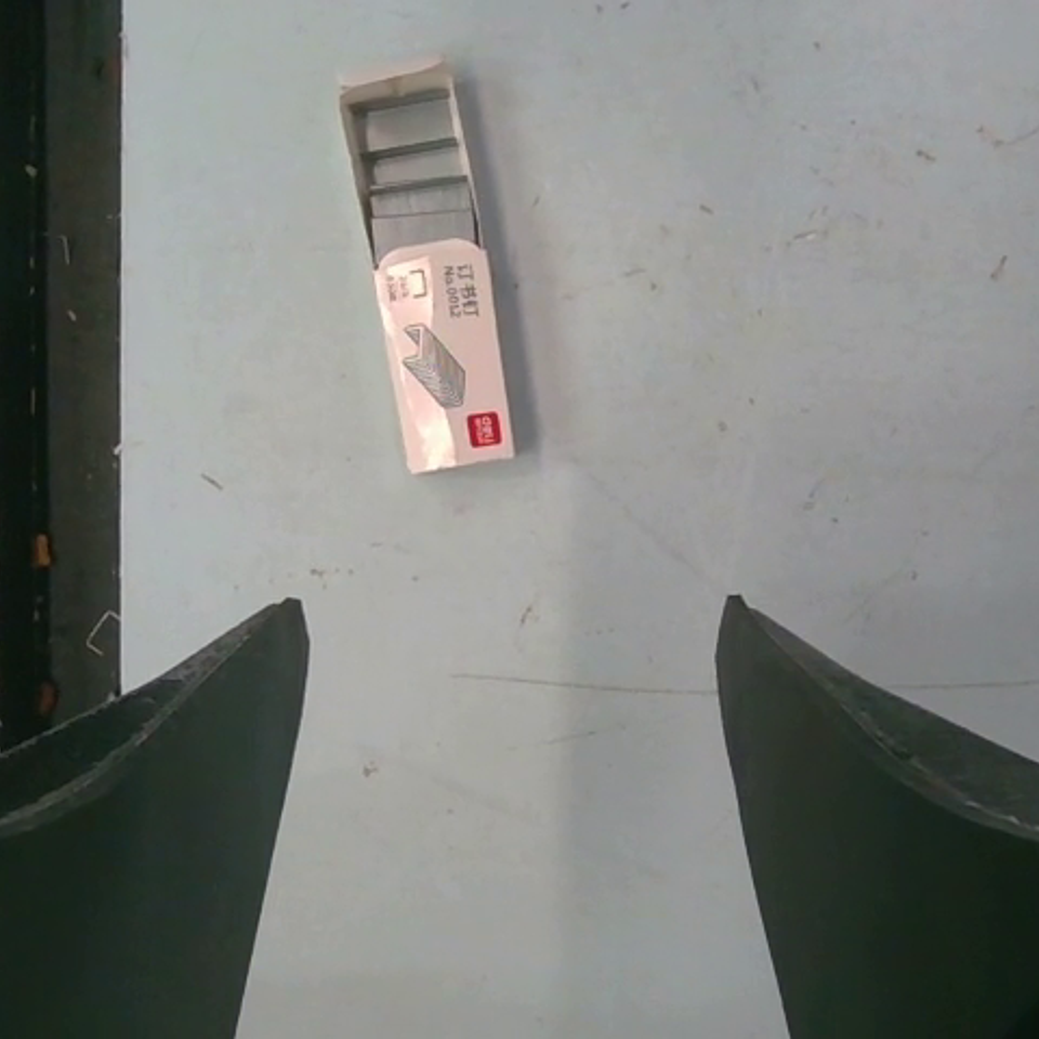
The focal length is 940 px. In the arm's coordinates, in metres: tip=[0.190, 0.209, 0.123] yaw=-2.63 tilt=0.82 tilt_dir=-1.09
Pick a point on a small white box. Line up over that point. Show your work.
Small white box: pixel (399, 107)
Where the gripper would land: (496, 548)
Error right in the image ≈ -0.026 m
Error up in the image ≈ 0.119 m
Image right, in the arm's axes = (cos(yaw), sin(yaw)) = (cos(-2.63), sin(-2.63)) = (-0.872, -0.490)
Image up, in the arm's axes = (-sin(yaw), cos(yaw)) = (0.490, -0.872)
Move = error right * image right + error up * image up = -0.026 * (-0.872, -0.490) + 0.119 * (0.490, -0.872) = (0.081, -0.091) m
Goal = tip + move = (0.190, 0.209) + (0.081, -0.091) = (0.271, 0.118) m
Distance to move = sqrt(0.081^2 + (-0.091)^2) = 0.122 m
Lined up before moving (within 0.02 m)? 0.122 >= 0.02, so no
